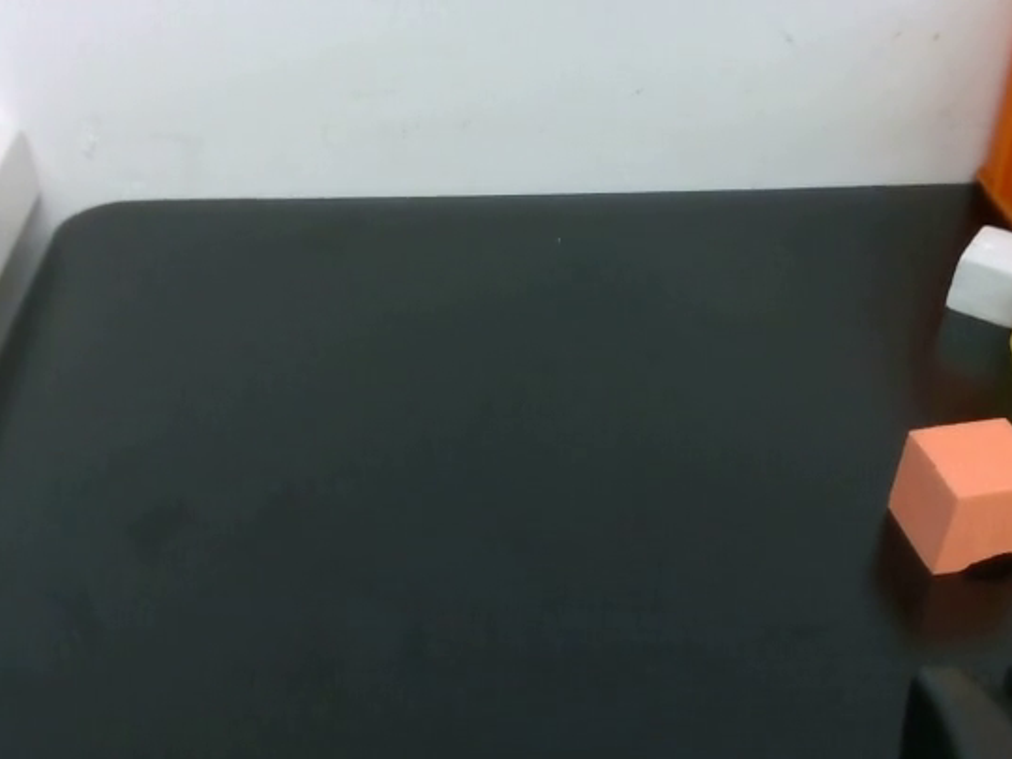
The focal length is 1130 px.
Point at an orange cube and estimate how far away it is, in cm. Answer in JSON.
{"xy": [975, 493], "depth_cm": 36.7}
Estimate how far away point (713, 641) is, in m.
0.366
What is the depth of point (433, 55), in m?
0.555
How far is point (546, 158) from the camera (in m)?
0.593
